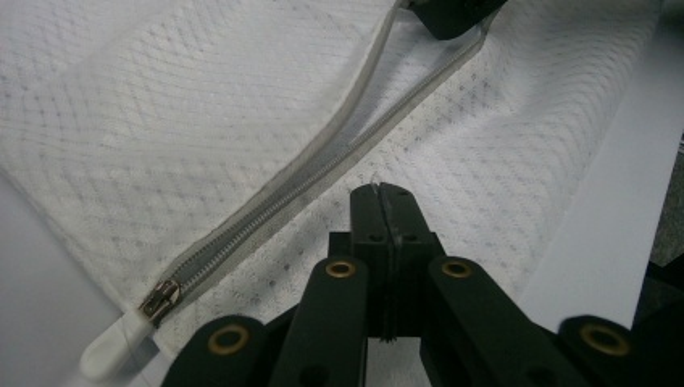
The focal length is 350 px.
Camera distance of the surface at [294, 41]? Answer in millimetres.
160 millimetres.

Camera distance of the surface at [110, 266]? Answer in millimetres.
107 millimetres.

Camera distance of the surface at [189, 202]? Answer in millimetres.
118 millimetres.

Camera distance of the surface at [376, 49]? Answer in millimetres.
153 millimetres.

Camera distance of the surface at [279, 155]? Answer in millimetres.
128 millimetres.

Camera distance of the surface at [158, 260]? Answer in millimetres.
108 millimetres.

